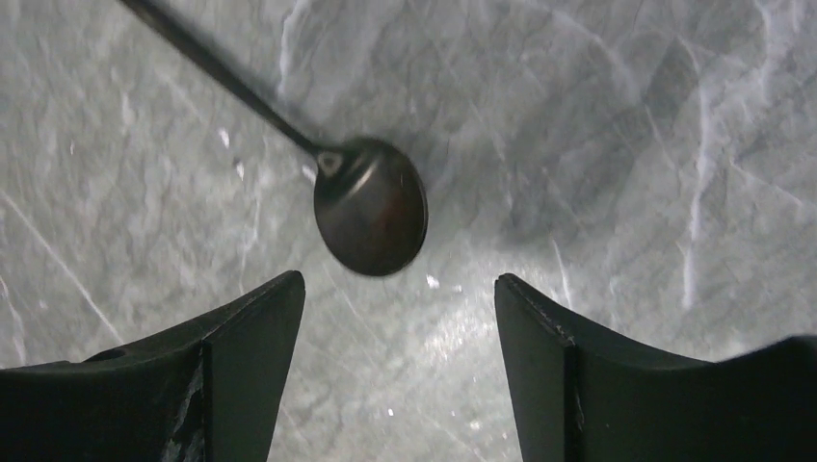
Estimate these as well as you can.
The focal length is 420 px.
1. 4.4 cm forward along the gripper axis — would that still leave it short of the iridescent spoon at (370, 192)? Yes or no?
no
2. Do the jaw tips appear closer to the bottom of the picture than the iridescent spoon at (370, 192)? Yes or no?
yes
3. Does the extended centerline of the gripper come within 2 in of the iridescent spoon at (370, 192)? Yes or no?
yes
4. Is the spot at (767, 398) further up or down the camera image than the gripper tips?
down
